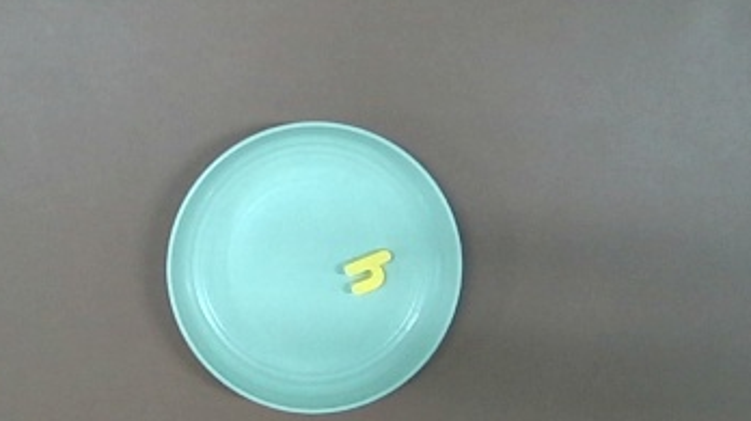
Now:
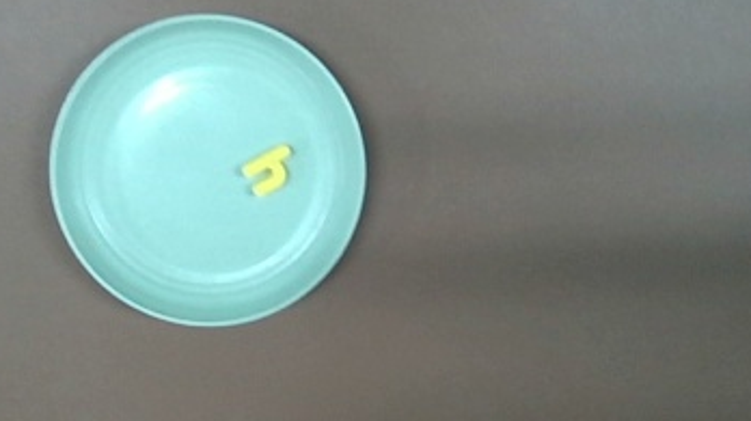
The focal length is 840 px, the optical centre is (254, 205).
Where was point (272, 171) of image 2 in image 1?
[372, 273]
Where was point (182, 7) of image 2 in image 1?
[308, 113]
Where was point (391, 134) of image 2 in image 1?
[484, 253]
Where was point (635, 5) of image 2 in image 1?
[718, 163]
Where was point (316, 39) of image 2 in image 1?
[426, 157]
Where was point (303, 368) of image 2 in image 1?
out of view
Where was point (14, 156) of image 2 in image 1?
[131, 229]
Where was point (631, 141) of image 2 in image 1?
[702, 286]
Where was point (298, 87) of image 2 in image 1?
[406, 199]
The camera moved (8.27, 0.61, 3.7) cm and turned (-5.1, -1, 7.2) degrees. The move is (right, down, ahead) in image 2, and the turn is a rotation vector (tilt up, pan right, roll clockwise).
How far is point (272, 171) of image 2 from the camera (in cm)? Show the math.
In image 1: (372, 273)
Lens distortion: small
Without the rotation = (372, 273) rotated by (5.1, 1, -7.2) degrees = (390, 182)
Parallax in x = 390 - 272 = 118 px
Pixels from centre = 390 - 254 = 136 px
Depth = (focal length × move right - pixels from centre × move ahead) / parallax = (840 × 8.27 - 136 × 3.7) / 118 = (6946.8 - 503.2) / 118 = 6443.6 / 118 = 54.6 cm
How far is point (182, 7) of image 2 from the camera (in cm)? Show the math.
In image 1: (308, 113)
Lens distortion: small
Without the rotation = (308, 113) rotated by (5.1, 1, -7.2) degrees = (307, 29)
Parallax in x = 307 - 182 = 125 px
Pixels from centre = 307 - 254 = 53 px
Depth = (focal length × move right - pixels from centre × move ahead) / parallax = (840 × 8.27 - 53 × 3.7) / 125 = (6946.8 - 196.1) / 125 = 6750.7 / 125 = 54.0 cm
